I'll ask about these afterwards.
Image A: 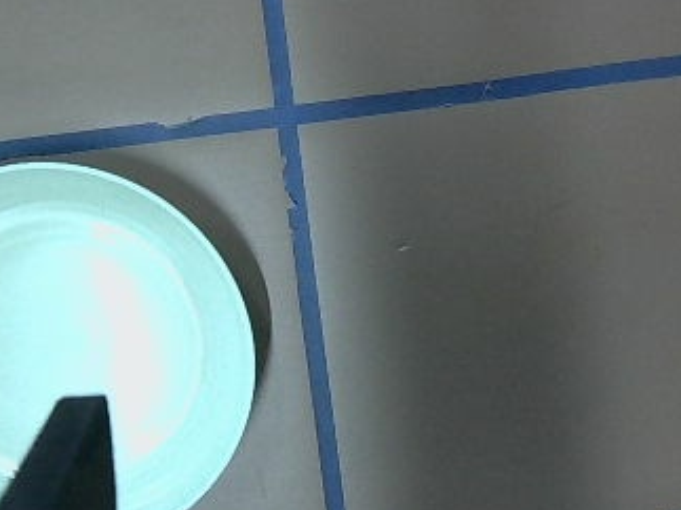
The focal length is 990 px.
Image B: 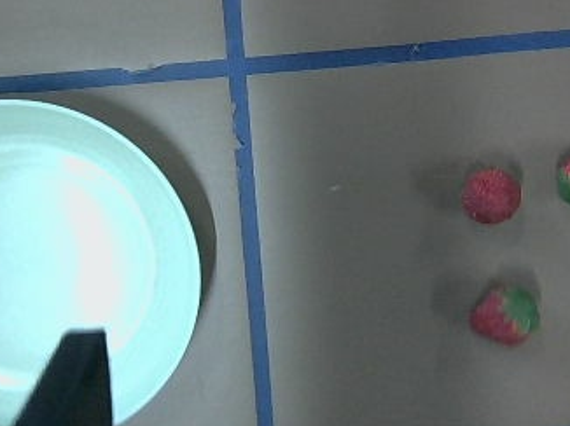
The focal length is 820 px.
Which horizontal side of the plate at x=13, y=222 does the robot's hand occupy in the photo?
Right.
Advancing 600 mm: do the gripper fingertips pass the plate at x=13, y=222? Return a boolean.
True
